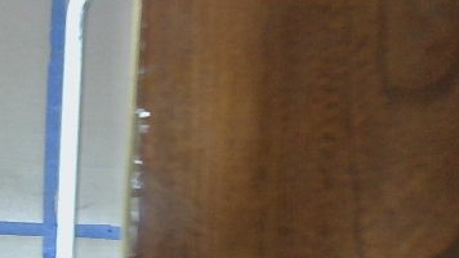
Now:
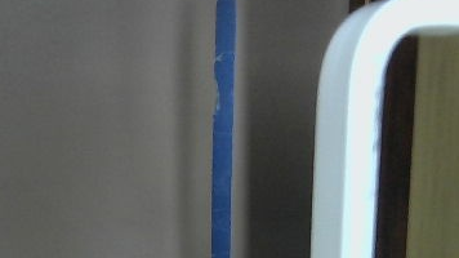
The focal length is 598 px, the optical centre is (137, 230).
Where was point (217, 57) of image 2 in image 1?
[54, 27]
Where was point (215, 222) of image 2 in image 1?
[49, 133]
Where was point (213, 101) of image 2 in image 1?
[50, 55]
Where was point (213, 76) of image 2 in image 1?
[51, 39]
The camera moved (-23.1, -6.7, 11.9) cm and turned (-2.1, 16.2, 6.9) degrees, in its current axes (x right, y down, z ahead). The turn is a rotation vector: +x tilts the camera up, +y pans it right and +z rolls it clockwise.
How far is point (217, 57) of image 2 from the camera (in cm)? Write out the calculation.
Same point in image 1: (54, 27)
Lens distortion: small
With the camera's turn undone = (54, 27) rotated by (2.1, -16.2, -6.9) degrees = (-162, 6)
Shift in x = -162 - 217 = -379 px
Pixels from centre = -162 - 137 = -299 px
Depth = (focal length × move right - pixels from centre × move ahead) / shift = (598 × (-23.1) - (-299) × 11.9) / (-379) = (-13813.8 - (-3558.1)) / (-379) = -10255.7 / (-379) = 27.1 cm
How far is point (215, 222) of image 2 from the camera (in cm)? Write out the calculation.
Same point in image 1: (49, 133)
Lens distortion: small
With the camera's turn undone = (49, 133) rotated by (2.1, -16.2, -6.9) degrees = (-151, 124)
Shift in x = -151 - 215 = -366 px
Pixels from centre = -151 - 137 = -288 px
Depth = (focal length × move right - pixels from centre × move ahead) / shift = (598 × (-23.1) - (-288) × 11.9) / (-366) = (-13813.8 - (-3427.2)) / (-366) = -10386.6 / (-366) = 28.4 cm
